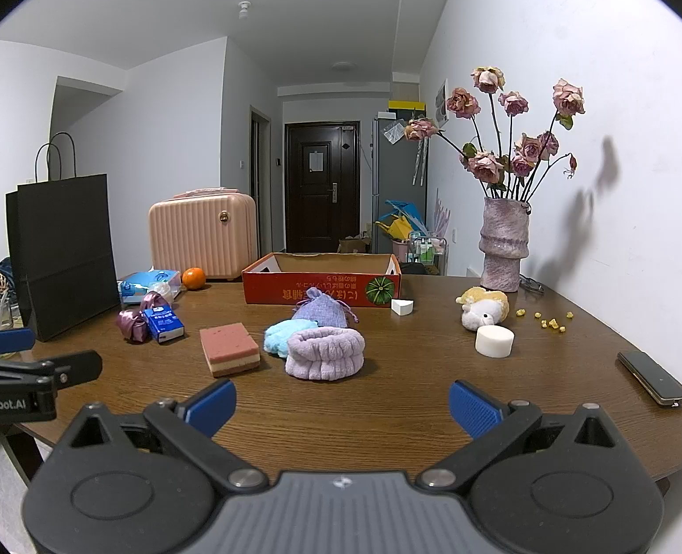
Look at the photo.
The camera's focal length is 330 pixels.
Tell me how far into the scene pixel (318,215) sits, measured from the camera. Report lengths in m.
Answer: Maybe 5.150 metres.
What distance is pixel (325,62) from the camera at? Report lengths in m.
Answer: The depth is 3.532 metres.
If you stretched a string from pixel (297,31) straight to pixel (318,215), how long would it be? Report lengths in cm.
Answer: I'd say 295.1 centimetres.
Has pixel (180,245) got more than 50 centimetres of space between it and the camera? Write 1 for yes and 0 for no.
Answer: 1
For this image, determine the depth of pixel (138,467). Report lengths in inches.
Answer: 1.9 inches or so.
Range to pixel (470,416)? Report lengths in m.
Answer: Its depth is about 0.108 metres.
